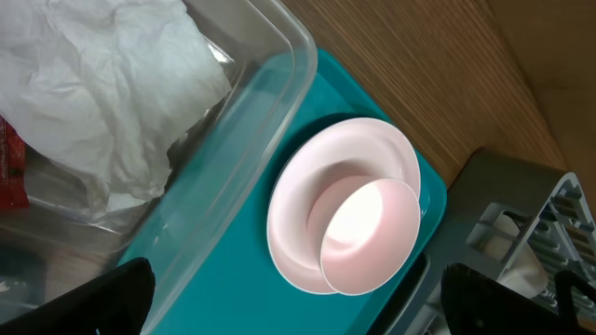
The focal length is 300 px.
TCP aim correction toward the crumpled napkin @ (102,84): left by 10.8 centimeters, up by 4.1 centimeters
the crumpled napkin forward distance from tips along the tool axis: 9.9 centimeters
